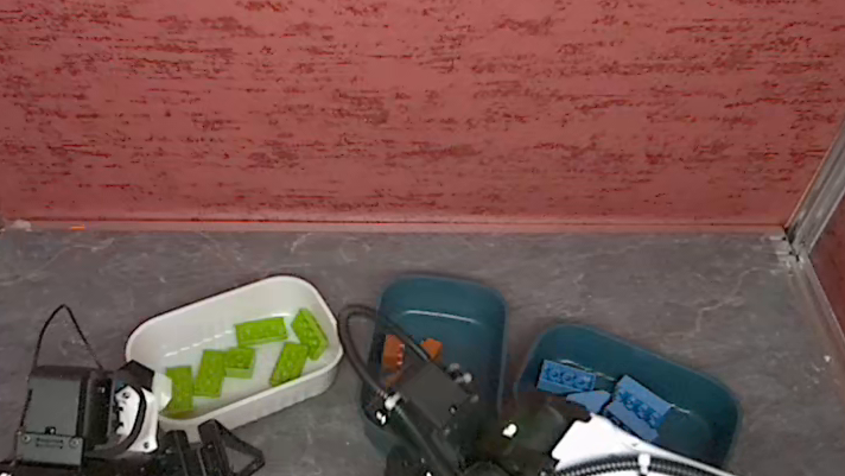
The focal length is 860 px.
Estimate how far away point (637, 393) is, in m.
1.027
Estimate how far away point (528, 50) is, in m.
1.052
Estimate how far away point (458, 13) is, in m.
1.016
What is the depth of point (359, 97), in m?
1.109
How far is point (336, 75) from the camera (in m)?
1.082
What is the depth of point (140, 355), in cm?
104.4
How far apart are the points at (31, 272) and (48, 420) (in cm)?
60.2
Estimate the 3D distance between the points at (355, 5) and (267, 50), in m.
0.125
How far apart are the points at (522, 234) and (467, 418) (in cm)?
65.3
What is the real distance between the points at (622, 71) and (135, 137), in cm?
64.2
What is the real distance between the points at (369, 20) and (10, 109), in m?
0.489
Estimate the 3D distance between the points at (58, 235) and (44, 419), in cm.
65.3
